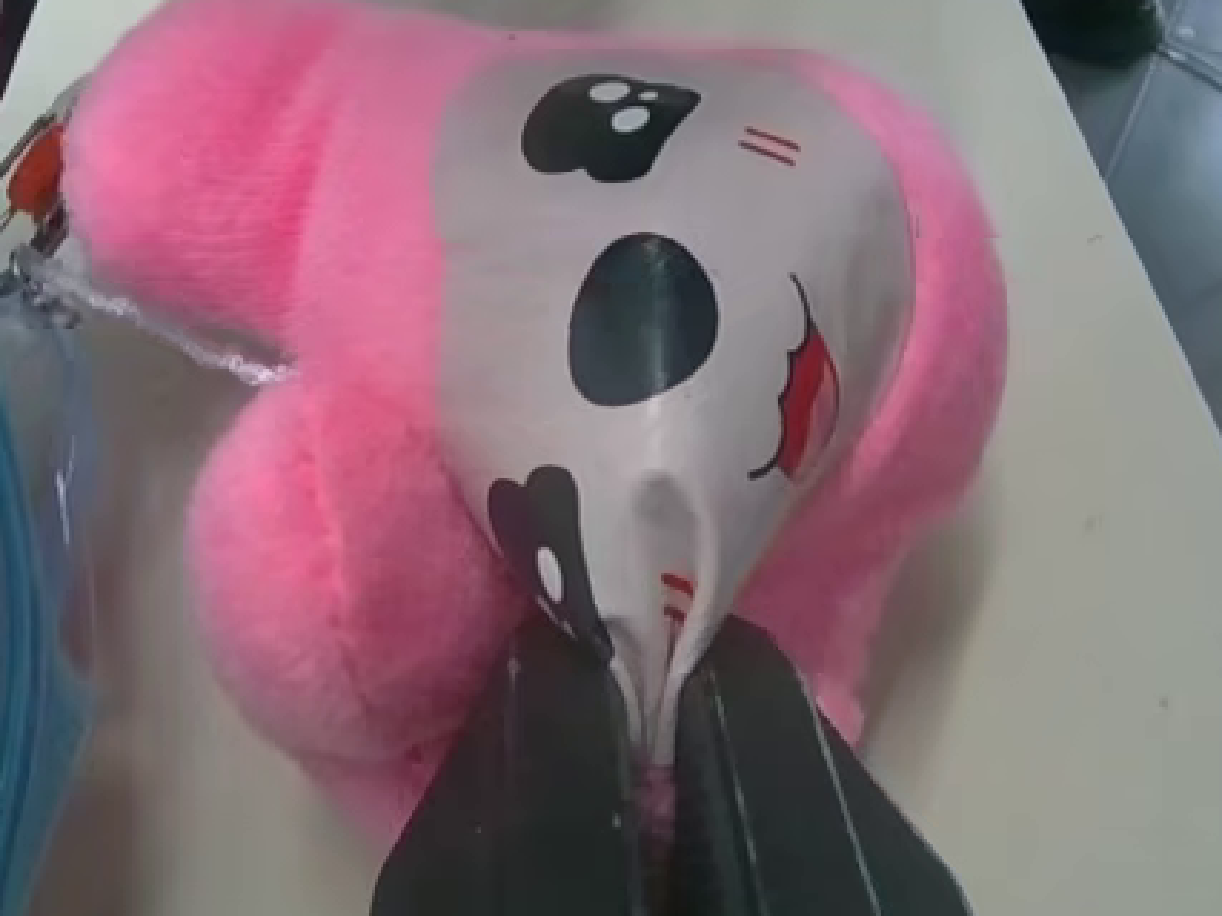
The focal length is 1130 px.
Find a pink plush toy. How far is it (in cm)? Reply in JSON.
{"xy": [636, 316], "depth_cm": 8.6}
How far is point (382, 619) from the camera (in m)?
0.086
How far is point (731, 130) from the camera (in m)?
0.092
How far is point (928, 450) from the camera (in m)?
0.107
